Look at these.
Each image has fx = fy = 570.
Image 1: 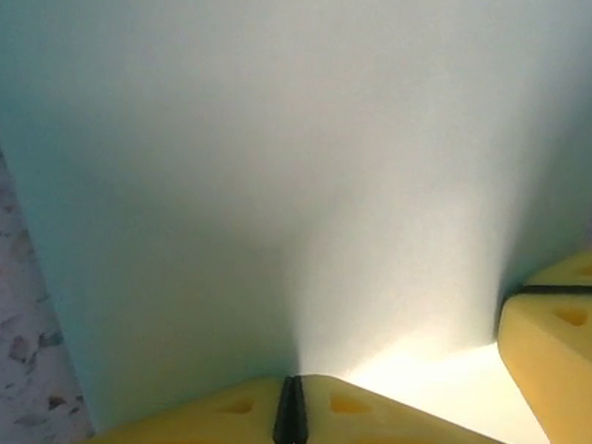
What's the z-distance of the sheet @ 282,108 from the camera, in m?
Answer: 0.072 metres, roughly.
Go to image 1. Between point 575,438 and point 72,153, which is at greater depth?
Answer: Looks like point 575,438.
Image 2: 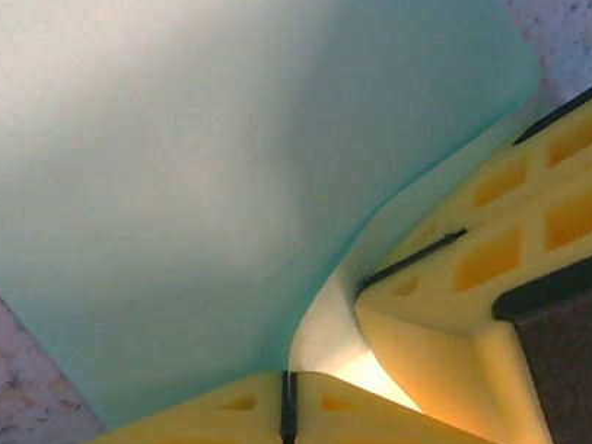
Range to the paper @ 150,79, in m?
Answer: I'd estimate 0.084 metres.
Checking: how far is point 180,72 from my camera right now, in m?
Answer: It's about 0.085 metres away.
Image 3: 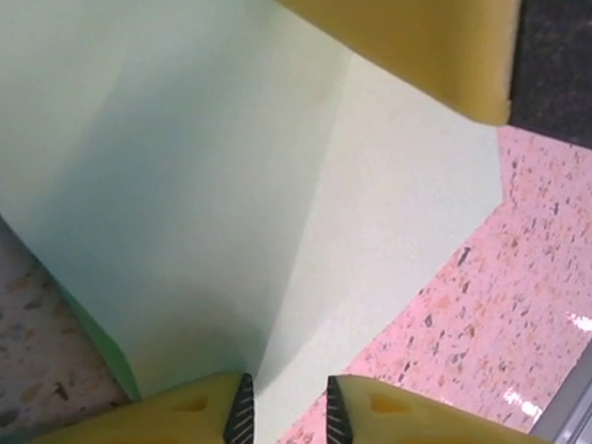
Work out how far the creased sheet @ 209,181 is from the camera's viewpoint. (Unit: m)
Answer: Around 0.081 metres.
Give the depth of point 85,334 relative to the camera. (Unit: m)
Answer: About 0.074 metres from the camera.
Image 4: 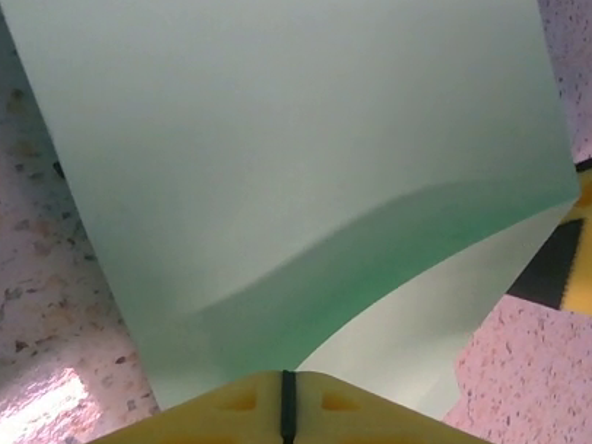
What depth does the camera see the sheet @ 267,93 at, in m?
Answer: Its depth is about 0.104 metres.
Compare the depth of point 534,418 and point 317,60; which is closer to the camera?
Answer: Point 317,60, by the look of it.
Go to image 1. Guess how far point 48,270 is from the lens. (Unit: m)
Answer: Approximately 0.065 metres.
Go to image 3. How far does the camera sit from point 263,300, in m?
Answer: 0.095 metres, roughly.
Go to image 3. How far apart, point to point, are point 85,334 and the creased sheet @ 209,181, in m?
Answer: Looks like 0.026 metres.
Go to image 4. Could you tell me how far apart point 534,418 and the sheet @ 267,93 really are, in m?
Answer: It's about 0.203 metres.
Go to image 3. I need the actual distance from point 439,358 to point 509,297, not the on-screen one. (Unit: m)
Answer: 0.034 metres or so.
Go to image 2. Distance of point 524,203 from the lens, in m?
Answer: It's about 0.078 metres away.
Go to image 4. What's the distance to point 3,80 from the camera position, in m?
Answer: 0.095 metres from the camera.
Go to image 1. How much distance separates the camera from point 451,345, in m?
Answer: Looks like 0.110 metres.
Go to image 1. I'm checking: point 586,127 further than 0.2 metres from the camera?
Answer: no
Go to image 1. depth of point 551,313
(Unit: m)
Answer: 0.102 metres or so.
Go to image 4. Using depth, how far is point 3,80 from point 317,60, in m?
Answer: Close to 0.056 metres.
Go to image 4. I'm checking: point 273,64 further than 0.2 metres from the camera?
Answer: no
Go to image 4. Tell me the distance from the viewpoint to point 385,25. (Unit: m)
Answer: Roughly 0.109 metres.
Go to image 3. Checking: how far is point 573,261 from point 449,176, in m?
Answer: About 0.090 metres, straight-line.
